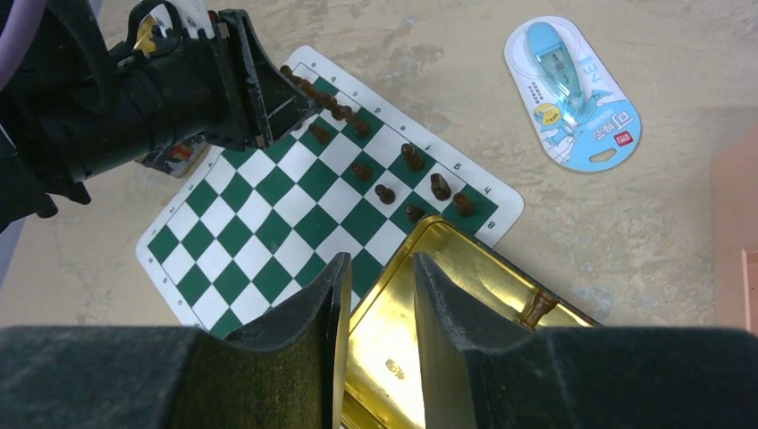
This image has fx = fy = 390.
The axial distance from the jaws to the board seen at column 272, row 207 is 19.7 centimeters.
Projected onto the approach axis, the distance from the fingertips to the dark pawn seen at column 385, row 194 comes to 17.1 centimeters.
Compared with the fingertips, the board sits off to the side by 12.4 centimeters to the left.
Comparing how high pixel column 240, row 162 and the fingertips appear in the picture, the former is higher.
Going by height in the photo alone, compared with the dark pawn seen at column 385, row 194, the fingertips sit lower.
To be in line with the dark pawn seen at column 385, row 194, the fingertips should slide 0.1 centimeters to the right.
